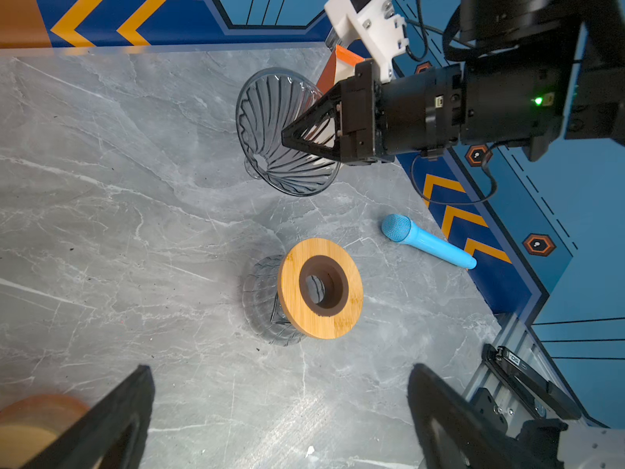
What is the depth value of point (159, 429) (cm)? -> 26
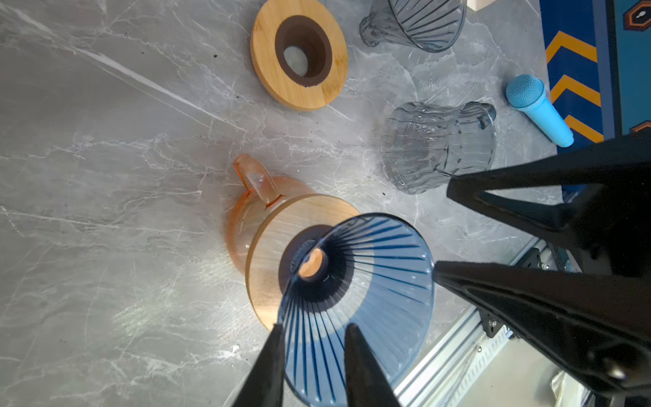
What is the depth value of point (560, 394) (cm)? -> 63
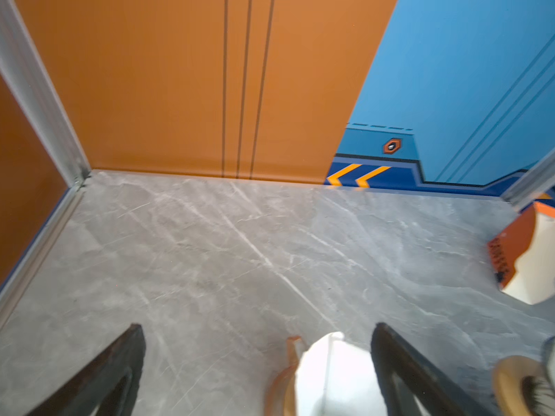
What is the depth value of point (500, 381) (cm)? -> 29
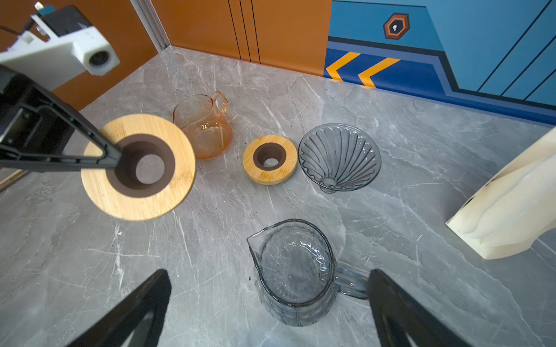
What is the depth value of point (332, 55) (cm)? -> 49
